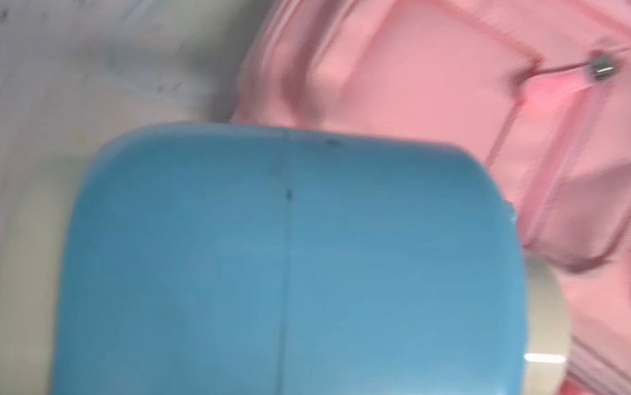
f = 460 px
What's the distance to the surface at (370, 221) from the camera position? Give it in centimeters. 6.3
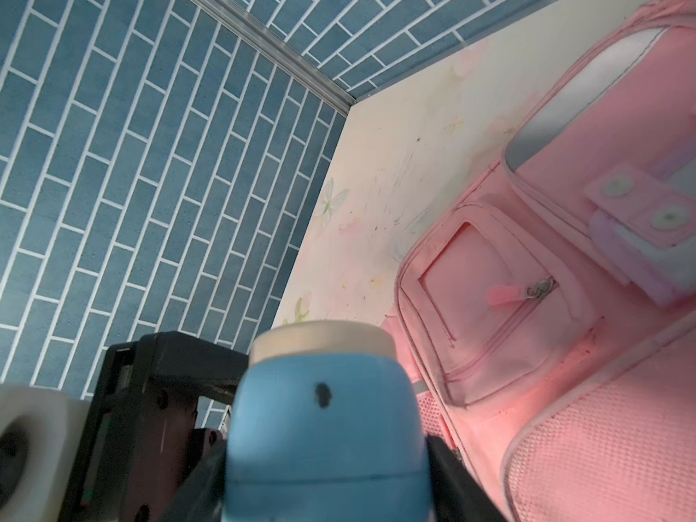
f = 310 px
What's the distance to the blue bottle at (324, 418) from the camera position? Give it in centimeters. 7.2
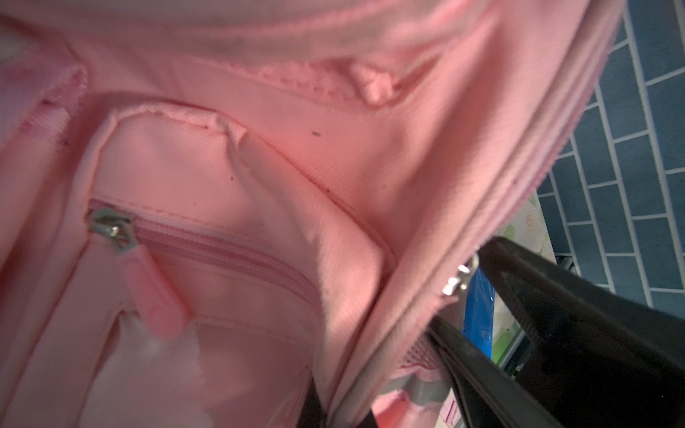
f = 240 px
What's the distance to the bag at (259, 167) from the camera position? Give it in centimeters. 6.7
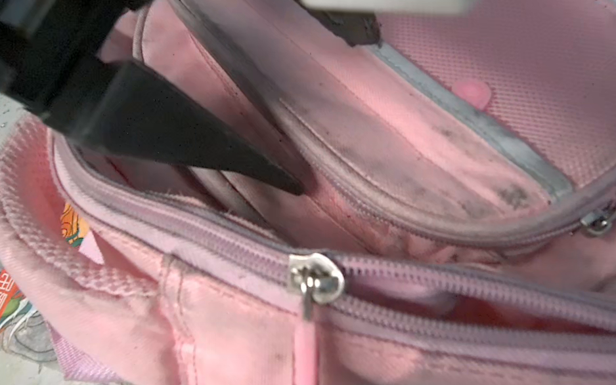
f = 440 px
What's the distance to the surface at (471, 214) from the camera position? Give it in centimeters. 13.0
